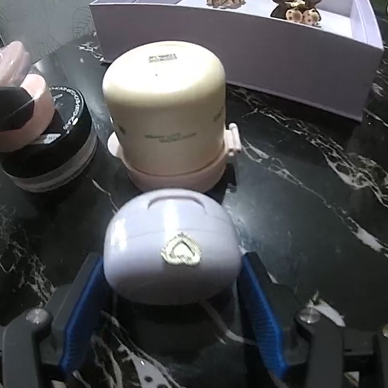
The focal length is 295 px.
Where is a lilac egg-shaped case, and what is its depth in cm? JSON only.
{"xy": [171, 250], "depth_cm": 8.9}
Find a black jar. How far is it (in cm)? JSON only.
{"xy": [52, 149], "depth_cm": 14.8}
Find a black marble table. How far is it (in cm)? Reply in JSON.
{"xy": [342, 214], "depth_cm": 13.8}
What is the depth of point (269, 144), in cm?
17.1
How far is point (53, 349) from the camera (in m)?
0.06
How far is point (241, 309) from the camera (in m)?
0.12
